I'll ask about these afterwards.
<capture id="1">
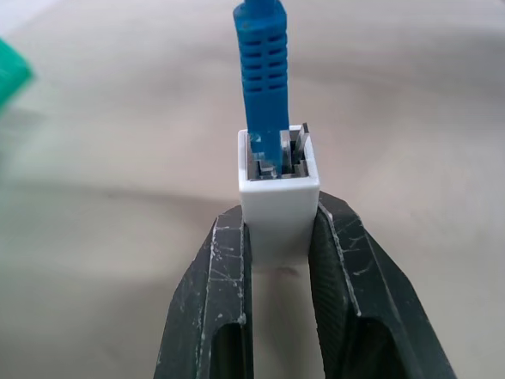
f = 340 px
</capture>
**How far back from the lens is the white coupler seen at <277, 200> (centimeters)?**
7.7

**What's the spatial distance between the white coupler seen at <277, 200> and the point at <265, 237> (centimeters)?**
1.3

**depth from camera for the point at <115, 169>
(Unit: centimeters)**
12.3

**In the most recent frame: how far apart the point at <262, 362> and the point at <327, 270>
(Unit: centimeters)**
2.6

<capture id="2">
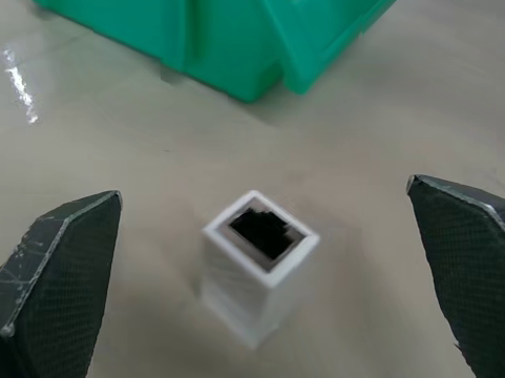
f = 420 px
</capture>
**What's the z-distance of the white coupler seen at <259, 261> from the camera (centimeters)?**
9.2

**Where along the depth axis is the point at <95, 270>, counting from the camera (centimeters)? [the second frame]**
8.2

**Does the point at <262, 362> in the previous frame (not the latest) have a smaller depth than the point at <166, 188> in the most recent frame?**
Yes.

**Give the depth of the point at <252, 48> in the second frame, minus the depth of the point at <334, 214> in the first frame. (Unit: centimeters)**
6.6

